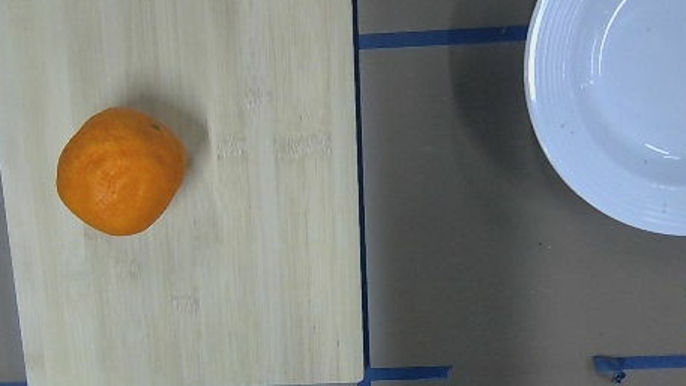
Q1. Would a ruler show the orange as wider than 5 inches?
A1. no

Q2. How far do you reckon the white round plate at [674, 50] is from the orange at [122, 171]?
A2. about 14.2 inches

